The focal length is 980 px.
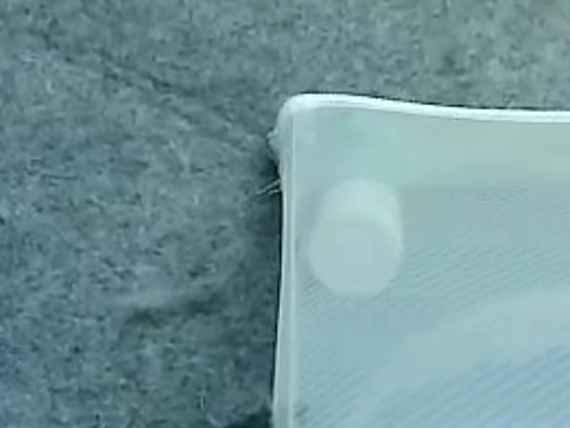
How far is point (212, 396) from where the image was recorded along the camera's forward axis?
0.913 ft

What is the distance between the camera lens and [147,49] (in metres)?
0.30

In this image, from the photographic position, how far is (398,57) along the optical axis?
0.30 m

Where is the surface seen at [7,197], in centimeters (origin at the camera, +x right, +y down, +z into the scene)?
(-8.2, -0.5, 29.3)

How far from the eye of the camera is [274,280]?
28.5cm

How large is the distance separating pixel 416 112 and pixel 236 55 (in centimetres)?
5.7

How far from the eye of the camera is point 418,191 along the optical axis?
0.27 m

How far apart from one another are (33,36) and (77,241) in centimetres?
6.5

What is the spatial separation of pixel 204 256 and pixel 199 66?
0.06m

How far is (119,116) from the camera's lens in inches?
11.74

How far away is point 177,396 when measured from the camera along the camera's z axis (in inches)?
10.97

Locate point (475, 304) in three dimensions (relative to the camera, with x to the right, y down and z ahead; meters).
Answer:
(0.050, 0.024, 0.258)

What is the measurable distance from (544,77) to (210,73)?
0.10m

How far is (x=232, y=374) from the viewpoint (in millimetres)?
279

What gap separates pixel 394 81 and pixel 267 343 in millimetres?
87

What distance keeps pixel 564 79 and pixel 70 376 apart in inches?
6.66

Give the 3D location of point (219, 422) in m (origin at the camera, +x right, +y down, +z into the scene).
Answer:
(-0.019, 0.059, 0.276)

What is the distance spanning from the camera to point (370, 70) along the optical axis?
0.30 m
